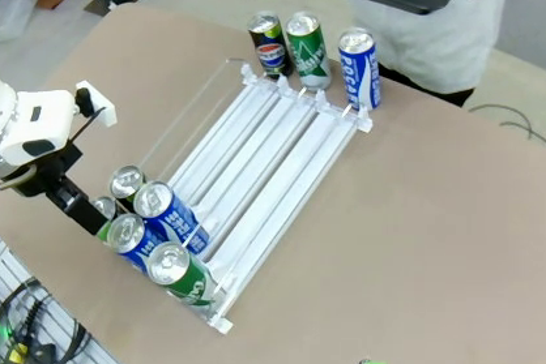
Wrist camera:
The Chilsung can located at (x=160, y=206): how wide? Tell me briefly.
Measured across, the Chilsung can located at (x=160, y=206) comes to 4.7 centimetres.
